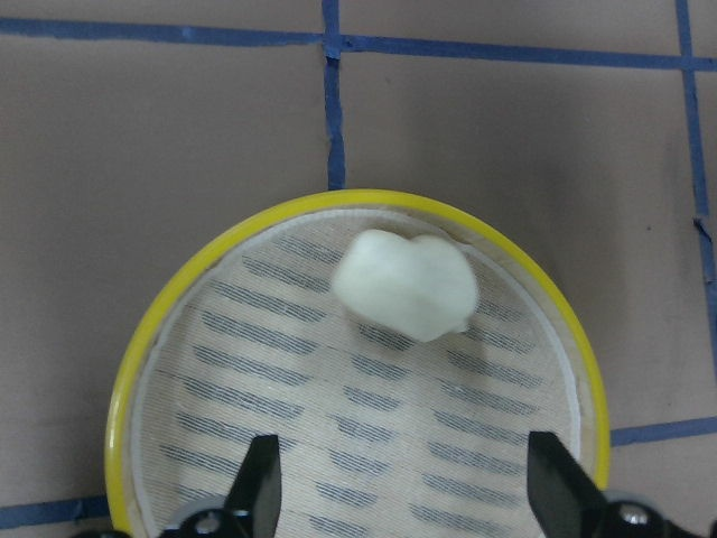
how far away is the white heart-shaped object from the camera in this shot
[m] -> 0.240 m.
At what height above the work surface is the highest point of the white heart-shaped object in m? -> 0.055 m.
